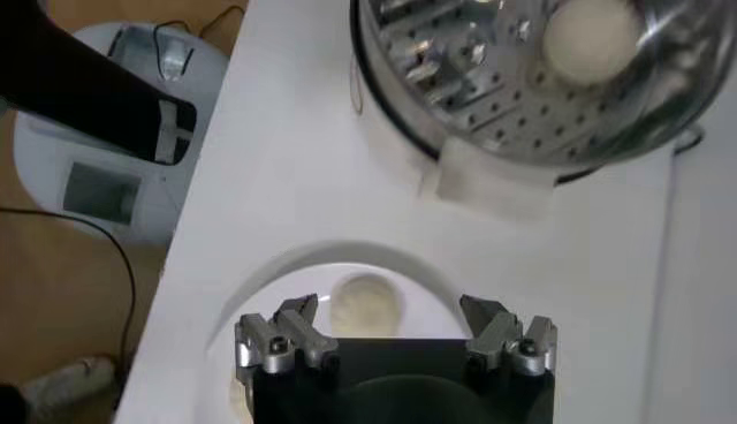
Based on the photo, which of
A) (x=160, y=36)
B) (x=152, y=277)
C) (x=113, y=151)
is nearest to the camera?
(x=113, y=151)

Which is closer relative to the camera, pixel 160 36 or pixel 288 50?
pixel 288 50

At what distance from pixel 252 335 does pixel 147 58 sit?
113.8 centimetres

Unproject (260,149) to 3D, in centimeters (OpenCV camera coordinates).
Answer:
(-13.5, -7.8, 45.5)

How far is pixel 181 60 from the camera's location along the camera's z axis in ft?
3.300

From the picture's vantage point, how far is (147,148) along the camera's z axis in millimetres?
906

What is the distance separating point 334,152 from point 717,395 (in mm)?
492

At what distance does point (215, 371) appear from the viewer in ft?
1.305

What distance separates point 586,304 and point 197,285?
1.534 feet

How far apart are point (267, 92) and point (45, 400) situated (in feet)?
3.558

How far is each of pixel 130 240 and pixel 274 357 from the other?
996 mm

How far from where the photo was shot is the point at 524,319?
45.4 cm

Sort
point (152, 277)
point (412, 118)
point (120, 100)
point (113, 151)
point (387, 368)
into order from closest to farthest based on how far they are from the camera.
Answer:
point (387, 368)
point (412, 118)
point (120, 100)
point (113, 151)
point (152, 277)

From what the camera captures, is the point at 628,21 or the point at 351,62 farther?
the point at 351,62

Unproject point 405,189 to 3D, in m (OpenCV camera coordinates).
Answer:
(0.041, -0.030, 0.464)

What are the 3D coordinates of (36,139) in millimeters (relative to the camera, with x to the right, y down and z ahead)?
(-826, -181, 917)

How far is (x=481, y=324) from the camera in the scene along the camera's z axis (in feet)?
0.634

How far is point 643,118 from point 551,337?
24.3cm

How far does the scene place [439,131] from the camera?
0.896 feet

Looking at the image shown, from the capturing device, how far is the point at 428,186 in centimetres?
46.7

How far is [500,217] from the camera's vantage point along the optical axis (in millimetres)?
470

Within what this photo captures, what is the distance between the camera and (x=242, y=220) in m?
0.441

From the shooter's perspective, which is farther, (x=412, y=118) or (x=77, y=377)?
(x=77, y=377)
